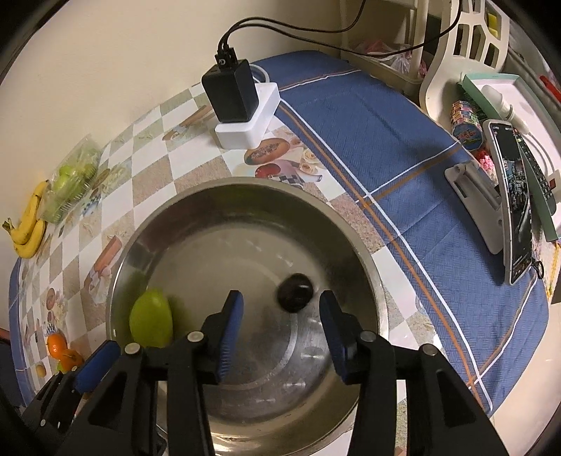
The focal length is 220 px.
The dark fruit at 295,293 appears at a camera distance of 153 mm.
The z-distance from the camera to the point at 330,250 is 157 mm.
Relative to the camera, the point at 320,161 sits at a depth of 209 mm.
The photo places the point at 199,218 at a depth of 190 mm.
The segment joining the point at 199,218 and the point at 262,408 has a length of 175 mm.
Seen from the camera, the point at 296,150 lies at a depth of 218 mm.
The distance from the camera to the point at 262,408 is 132 mm.
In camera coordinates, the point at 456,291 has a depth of 141 mm.
